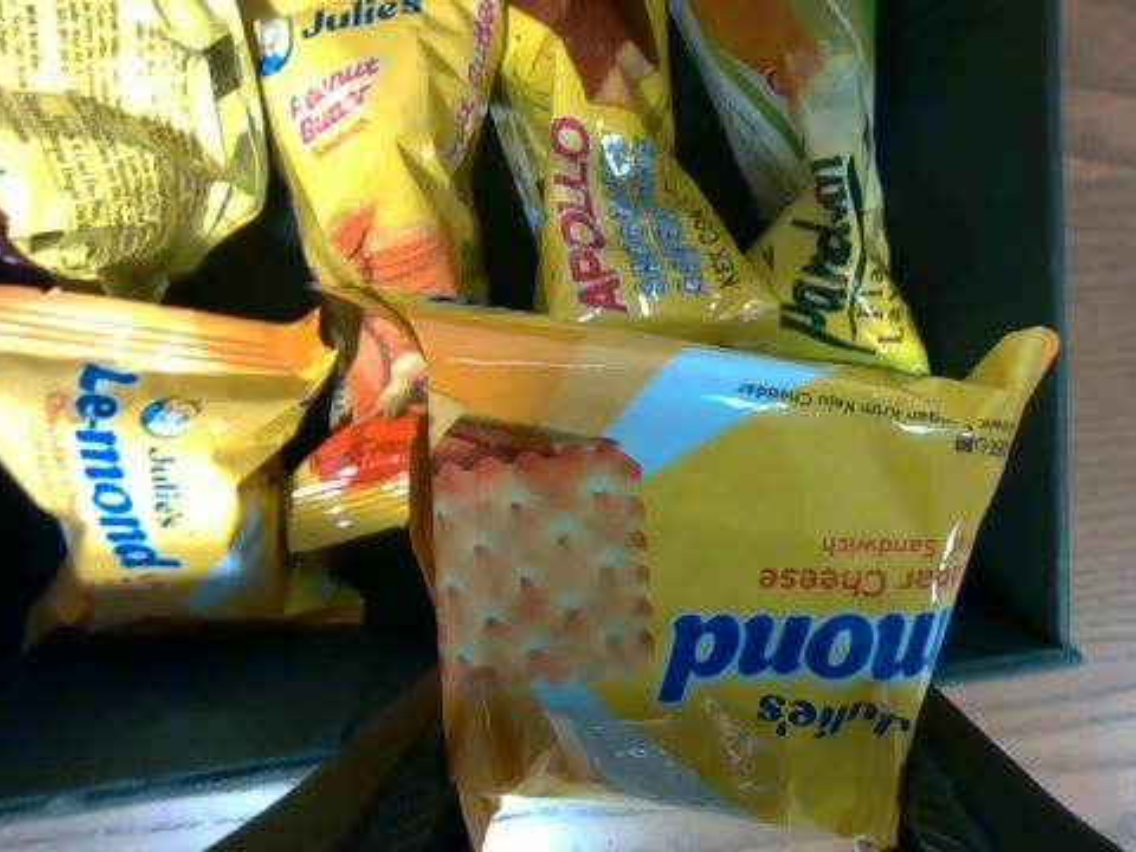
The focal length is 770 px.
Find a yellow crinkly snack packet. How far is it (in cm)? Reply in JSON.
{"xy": [128, 401], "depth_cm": 12.7}
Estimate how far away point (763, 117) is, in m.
0.172
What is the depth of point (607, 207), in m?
0.151
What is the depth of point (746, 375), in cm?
6.9
